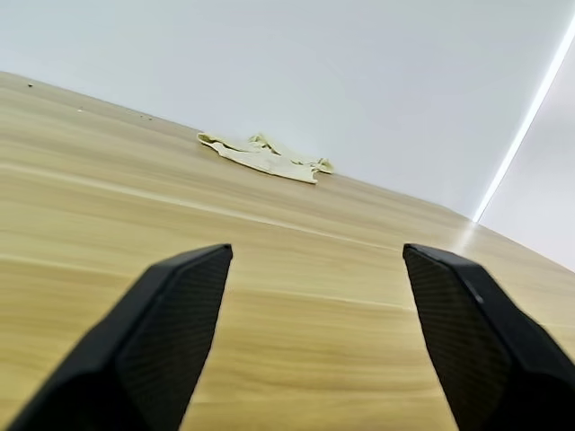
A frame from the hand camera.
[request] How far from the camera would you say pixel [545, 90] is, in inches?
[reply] 29.0 inches
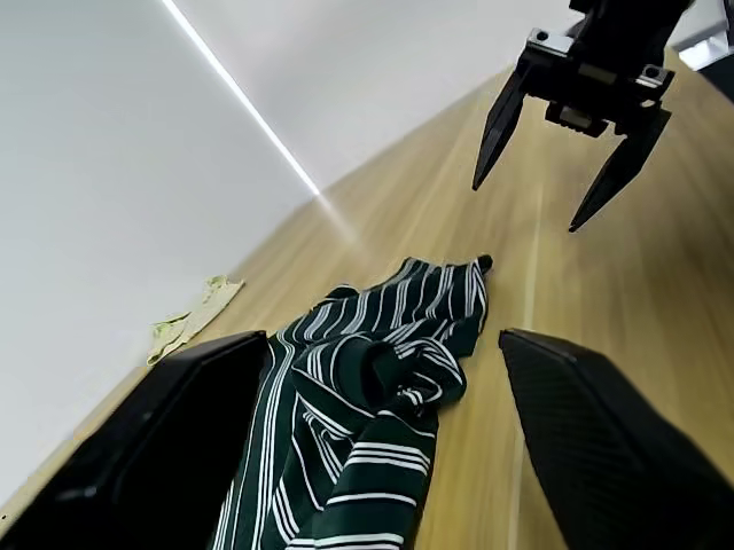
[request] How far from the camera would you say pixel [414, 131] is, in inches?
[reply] 35.6 inches
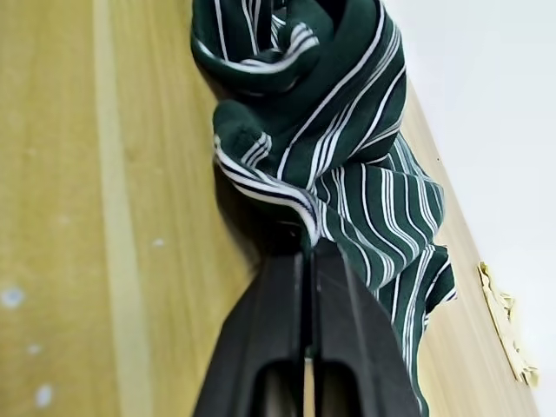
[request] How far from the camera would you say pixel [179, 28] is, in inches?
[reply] 5.1 inches
